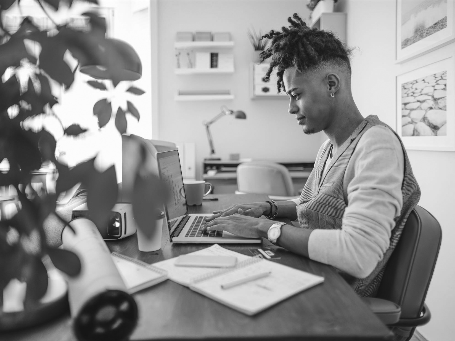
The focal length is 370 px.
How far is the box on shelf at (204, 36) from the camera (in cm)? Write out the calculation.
Edge pixels: (193, 36), (212, 36)
True span ~ 20.1 cm
Span in the image = 212 - 193 = 19 px
Depth = focal length * true span / span in the image = 370 * 20.1 / 19 = 391.4 cm
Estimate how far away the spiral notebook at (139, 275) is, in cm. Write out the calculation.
Edge pixels: (114, 252), (133, 293)
True span ~ 9.5 cm
Span in the image = sqrt((133 - 114)**2 + (293 - 252)**2) = 45 px
Depth = focal length * true span / span in the image = 370 * 9.5 / 45 = 78.1 cm
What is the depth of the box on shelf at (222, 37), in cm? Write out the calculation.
Edge pixels: (212, 37), (231, 36)
True span ~ 20.6 cm
Span in the image = sqrt((231 - 212)**2 + (37 - 36)**2) = 19 px
Depth = focal length * true span / span in the image = 370 * 20.6 / 19 = 401.2 cm
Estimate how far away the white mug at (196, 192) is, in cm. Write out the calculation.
Edge pixels: (183, 188), (213, 188)
True span ~ 13.5 cm
Span in the image = 213 - 183 = 30 px
Depth = focal length * true span / span in the image = 370 * 13.5 / 30 = 166.5 cm
